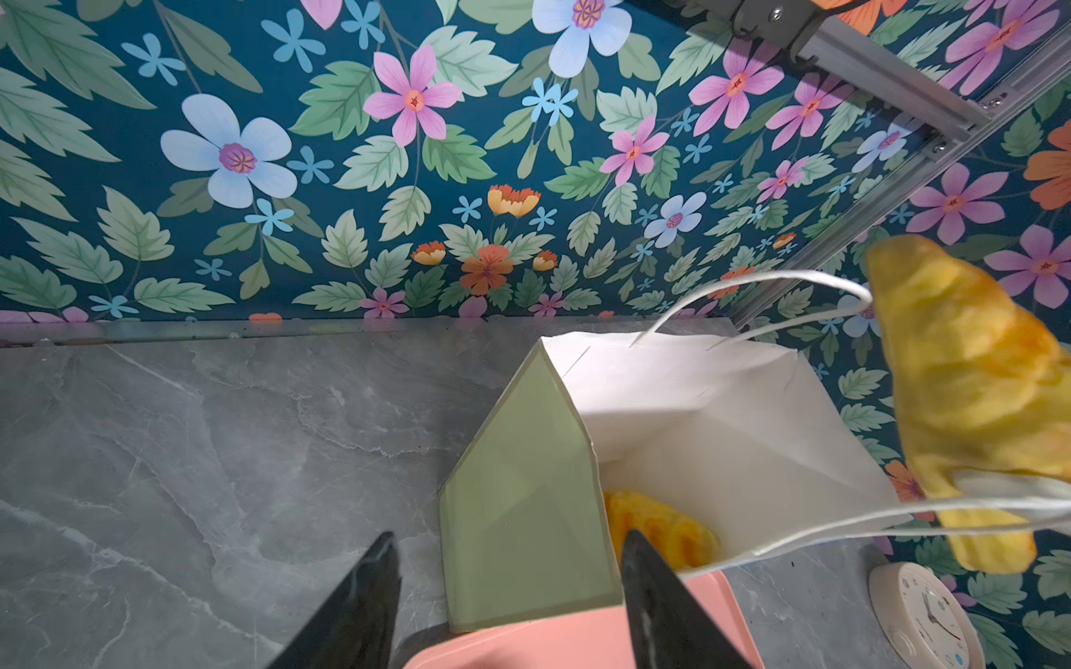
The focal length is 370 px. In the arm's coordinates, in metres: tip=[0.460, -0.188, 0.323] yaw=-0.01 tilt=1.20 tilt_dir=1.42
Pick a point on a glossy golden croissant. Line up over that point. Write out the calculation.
Glossy golden croissant: at (686, 544)
Going straight down, the gripper lands at: (382, 644)
Gap right in the image ≈ 0.214 m
Gap up in the image ≈ 0.054 m
Image right, in the arm's axes = (cos(yaw), sin(yaw)) = (cos(-0.01), sin(-0.01)) = (1.000, -0.010)
Image up, in the arm's axes = (-sin(yaw), cos(yaw)) = (0.010, 1.000)
Move = gap right · image right + gap up · image up = 0.214 · (1.000, -0.010) + 0.054 · (0.010, 1.000) = (0.215, 0.052) m
Target = tip + move = (0.460, -0.188) + (0.215, 0.052) = (0.675, -0.136) m
Distance to move = √(0.215² + 0.052²) = 0.221 m
Lined up before moving (within 0.02 m)? 0.221 ≥ 0.02, so no
